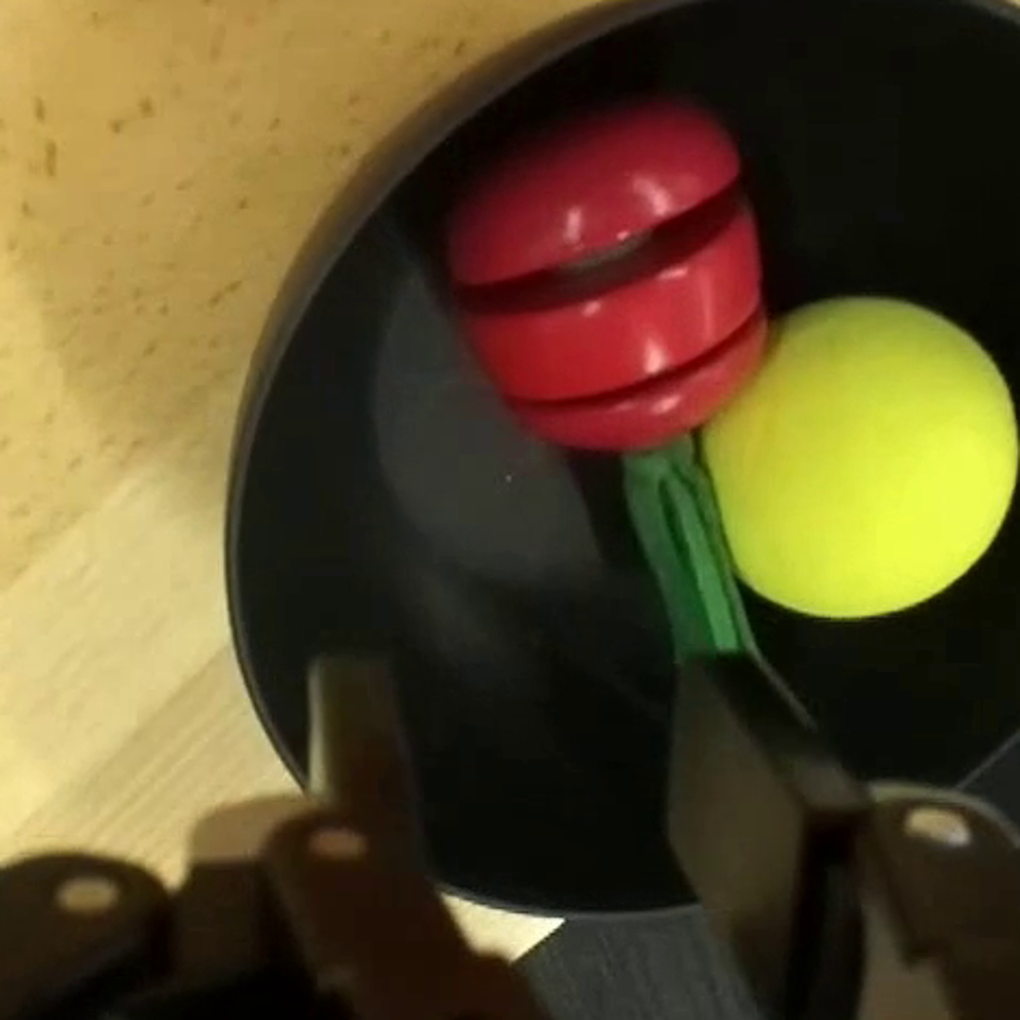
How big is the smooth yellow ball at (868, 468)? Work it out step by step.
True span ≈ 6.1 cm
Edge pixels: (820, 302), (908, 605)
Span in the image = sqrt((908 - 820)^2 + (605 - 302)^2) = 316 px
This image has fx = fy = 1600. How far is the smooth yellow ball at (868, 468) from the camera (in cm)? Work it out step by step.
Depth = focal length * true span / span in the image = 1600 * 6.1 / 316 = 30.9 cm
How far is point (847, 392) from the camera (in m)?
0.299
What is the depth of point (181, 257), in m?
0.307
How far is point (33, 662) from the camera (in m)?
0.345
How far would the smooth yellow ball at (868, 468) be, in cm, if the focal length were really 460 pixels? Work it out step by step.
Depth = focal length * true span / span in the image = 460 * 6.1 / 316 = 8.9 cm
